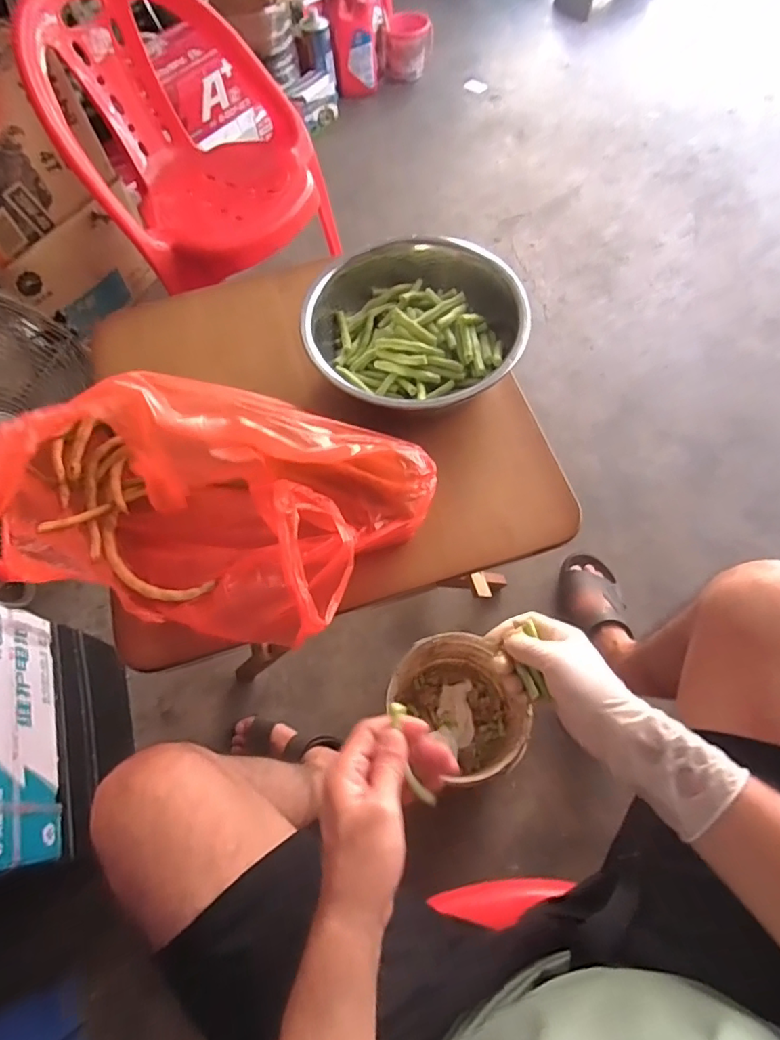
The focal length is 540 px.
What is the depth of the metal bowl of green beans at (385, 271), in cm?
59.8
